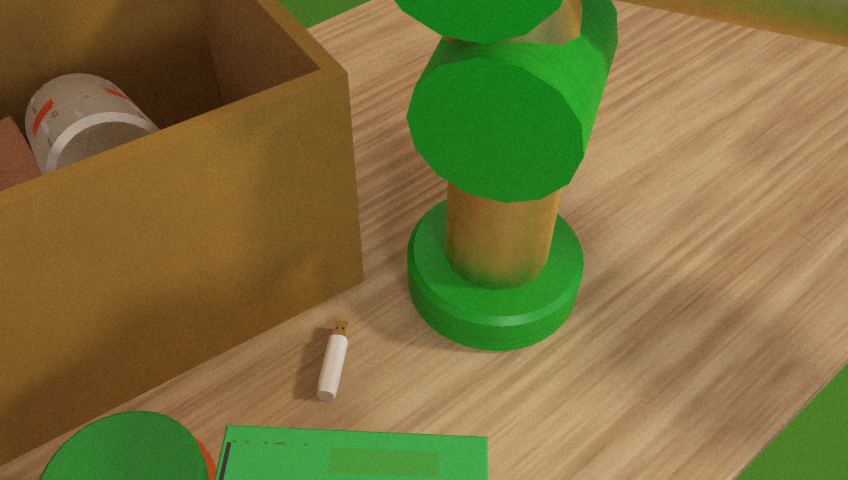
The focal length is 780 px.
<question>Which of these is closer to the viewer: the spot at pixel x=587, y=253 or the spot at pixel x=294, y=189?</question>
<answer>The spot at pixel x=294, y=189 is nearer.</answer>
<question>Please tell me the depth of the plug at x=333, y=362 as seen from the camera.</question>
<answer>Roughly 459 millimetres.</answer>
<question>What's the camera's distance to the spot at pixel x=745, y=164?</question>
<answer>Around 592 millimetres.</answer>
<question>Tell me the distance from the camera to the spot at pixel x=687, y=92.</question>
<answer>I'd estimate 647 millimetres.</answer>
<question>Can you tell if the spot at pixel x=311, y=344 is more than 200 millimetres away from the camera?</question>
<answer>yes</answer>
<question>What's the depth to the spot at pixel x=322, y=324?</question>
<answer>I'd say 492 millimetres.</answer>
